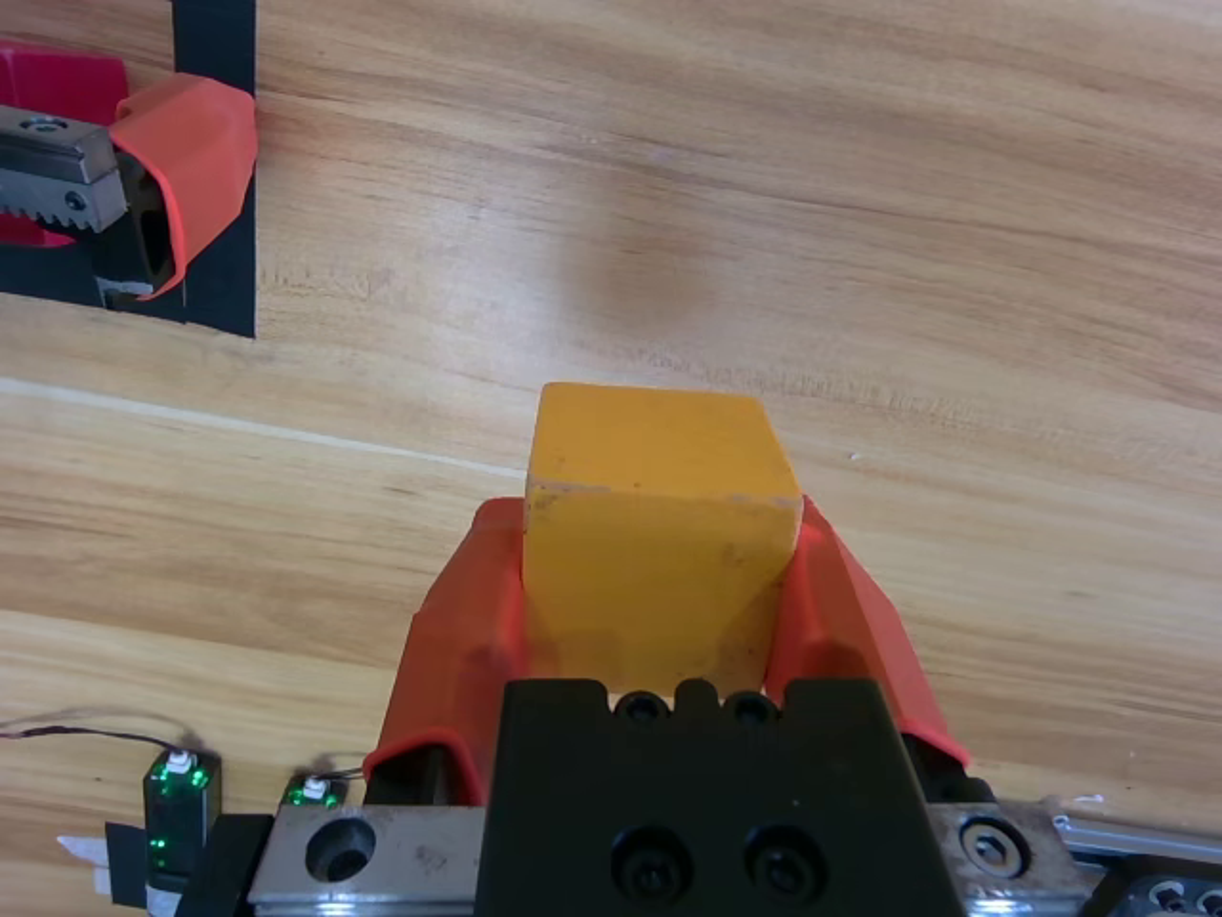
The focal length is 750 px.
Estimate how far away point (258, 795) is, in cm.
30.9
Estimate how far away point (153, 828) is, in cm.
29.7
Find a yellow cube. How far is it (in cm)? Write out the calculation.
Location: (663, 495)
Edges: (526, 532), (791, 550)
Size in pixels = √((791 − 526)² + (550 − 532)²) = 266 px
True size ≈ 4.1 cm
Distance from the camera = focal length × true size / size in pixels = 750 × 4.1 / 266 = 11.6 cm
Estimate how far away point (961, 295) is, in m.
0.215
